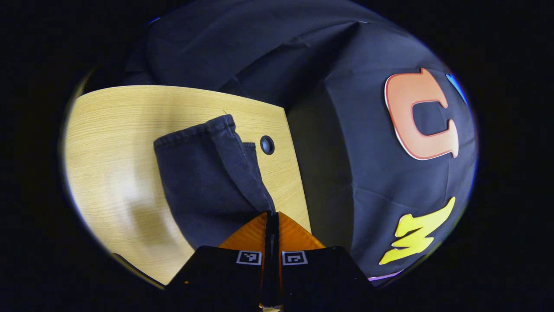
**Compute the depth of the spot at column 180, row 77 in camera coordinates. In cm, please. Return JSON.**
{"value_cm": 40.8}

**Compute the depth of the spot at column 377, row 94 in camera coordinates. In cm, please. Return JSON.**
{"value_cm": 28.5}

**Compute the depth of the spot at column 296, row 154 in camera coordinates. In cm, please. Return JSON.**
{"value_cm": 48.8}

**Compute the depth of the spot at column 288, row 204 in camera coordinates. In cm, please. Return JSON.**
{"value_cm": 39.7}

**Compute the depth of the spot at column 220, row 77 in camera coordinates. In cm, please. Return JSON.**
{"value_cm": 47.2}

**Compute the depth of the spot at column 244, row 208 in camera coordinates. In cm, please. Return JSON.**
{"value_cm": 14.9}

